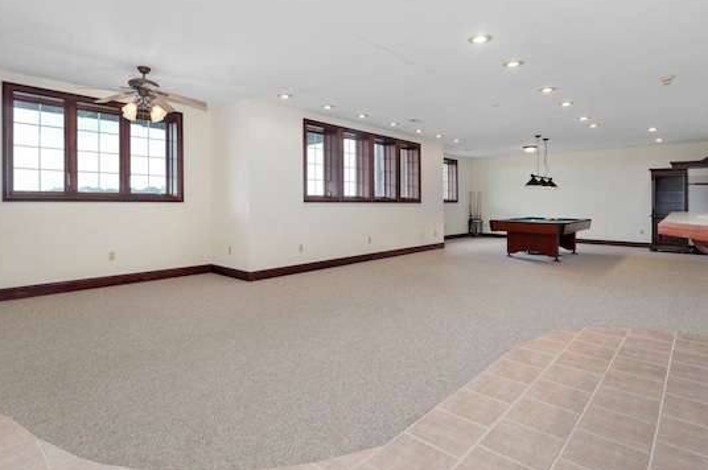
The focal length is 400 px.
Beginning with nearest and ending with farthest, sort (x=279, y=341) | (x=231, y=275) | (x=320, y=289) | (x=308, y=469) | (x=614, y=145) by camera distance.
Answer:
(x=308, y=469), (x=279, y=341), (x=320, y=289), (x=231, y=275), (x=614, y=145)

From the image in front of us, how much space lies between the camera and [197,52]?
11.8 ft

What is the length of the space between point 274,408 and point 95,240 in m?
4.07

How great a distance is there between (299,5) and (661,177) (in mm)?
9178

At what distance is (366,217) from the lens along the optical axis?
718 centimetres

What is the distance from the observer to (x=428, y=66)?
4004 millimetres

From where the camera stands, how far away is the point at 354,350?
285cm

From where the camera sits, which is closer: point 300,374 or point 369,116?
point 300,374

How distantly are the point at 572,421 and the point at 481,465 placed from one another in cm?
61

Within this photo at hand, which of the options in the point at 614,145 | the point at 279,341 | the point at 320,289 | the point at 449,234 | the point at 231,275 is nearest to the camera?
the point at 279,341

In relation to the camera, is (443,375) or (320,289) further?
(320,289)

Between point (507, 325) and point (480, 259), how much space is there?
4069 millimetres

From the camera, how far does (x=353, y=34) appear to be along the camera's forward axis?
3.24 meters

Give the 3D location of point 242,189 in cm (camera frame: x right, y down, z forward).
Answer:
(-155, -64, 547)

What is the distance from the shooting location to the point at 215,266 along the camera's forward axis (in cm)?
604

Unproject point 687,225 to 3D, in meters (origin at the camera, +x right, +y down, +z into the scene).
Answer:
(1.00, -0.03, 1.19)

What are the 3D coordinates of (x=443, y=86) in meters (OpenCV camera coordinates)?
(1.07, -1.79, 4.70)

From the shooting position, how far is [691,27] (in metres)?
3.08

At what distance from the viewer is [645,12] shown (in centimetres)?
285

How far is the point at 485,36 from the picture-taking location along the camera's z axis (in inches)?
128

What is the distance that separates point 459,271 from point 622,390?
153 inches

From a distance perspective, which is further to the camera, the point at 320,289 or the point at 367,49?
the point at 320,289

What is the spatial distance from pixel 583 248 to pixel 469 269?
4229mm
